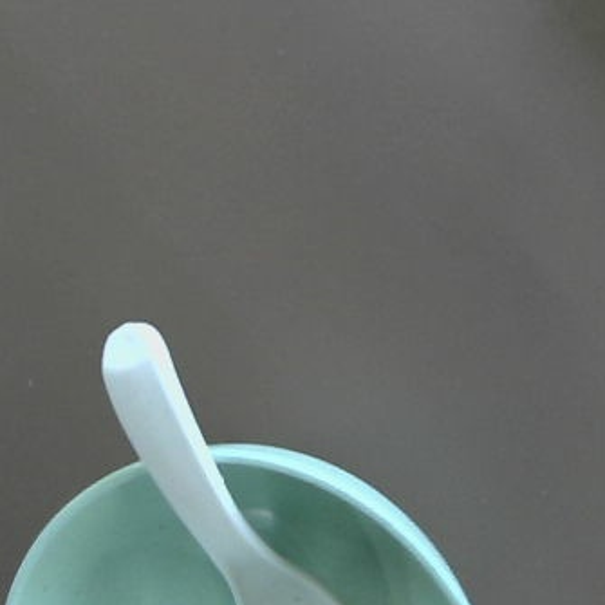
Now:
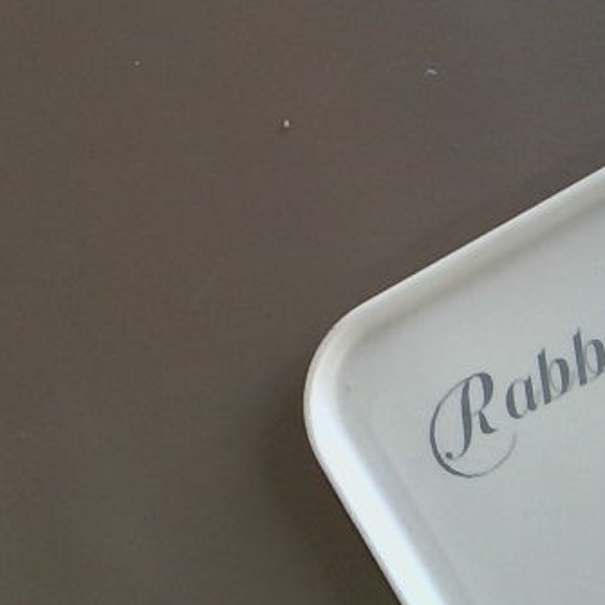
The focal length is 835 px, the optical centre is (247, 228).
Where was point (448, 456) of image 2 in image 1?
out of view
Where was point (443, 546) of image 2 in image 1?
out of view
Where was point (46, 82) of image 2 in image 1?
out of view
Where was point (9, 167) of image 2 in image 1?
out of view
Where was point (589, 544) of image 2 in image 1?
out of view
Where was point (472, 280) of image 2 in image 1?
out of view
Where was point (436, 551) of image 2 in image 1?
out of view
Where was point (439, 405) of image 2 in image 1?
out of view
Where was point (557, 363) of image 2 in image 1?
out of view
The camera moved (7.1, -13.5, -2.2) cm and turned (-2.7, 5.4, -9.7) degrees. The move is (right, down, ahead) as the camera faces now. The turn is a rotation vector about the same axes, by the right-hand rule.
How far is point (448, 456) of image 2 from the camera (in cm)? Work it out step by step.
Same point in image 1: out of view, so can't triangulate
Depth: about 25.4 cm
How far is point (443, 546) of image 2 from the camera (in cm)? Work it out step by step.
Same point in image 1: out of view, so can't triangulate
Depth: about 25.5 cm
